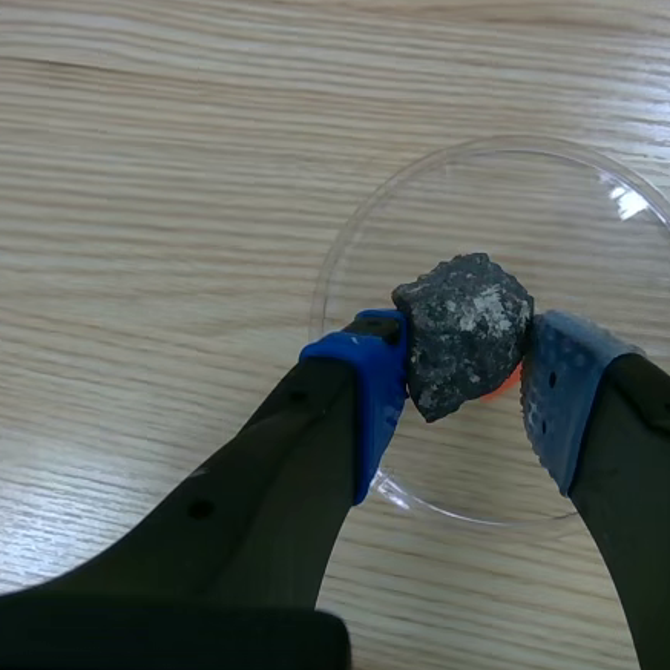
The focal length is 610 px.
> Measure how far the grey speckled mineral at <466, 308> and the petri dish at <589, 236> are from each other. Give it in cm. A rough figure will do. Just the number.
4
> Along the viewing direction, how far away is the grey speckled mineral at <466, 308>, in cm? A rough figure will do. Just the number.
12
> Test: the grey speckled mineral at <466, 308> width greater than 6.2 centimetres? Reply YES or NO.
NO
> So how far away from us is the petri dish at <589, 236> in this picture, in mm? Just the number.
141
